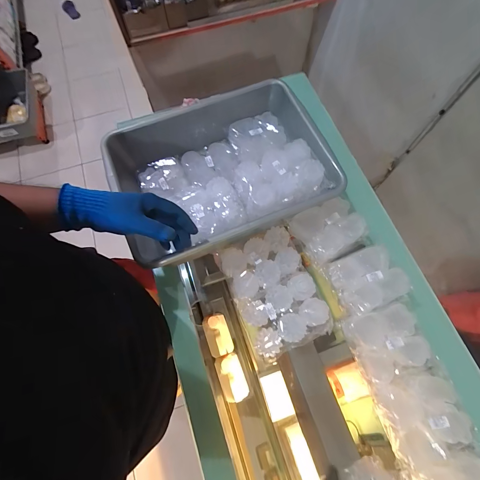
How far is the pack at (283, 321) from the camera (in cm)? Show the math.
Edge pixels: (249, 334), (325, 302)
Real size ≈ 17.6 cm
Size in pixels = √((325 − 249)² + (334 − 302)²) = 82 px
Focal length ≈ 270 px
Depth = focal length × real size / size in pixels = 270 × 17.6 / 82 = 58.0 cm
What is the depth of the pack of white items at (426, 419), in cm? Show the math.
Edge pixels: (386, 434), (468, 417)
Real size ≈ 15.2 cm
Size in pixels = √((468 − 386)² + (434 − 417)²) = 84 px
Depth = focal length × real size / size in pixels = 270 × 15.2 / 84 = 48.9 cm
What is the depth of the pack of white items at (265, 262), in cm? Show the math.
Edge pixels: (226, 277), (293, 244)
Real size ≈ 16.7 cm
Size in pixels = √((293 − 226)² + (277 − 244)²) = 75 px
Depth = focal length × real size / size in pixels = 270 × 16.7 / 75 = 60.1 cm
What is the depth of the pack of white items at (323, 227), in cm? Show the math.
Edge pixels: (305, 251), (359, 214)
Real size ≈ 14.7 cm
Size in pixels = √((359 − 305)² + (251 − 214)²) = 65 px
Depth = focal length × real size / size in pixels = 270 × 14.7 / 65 = 61.1 cm
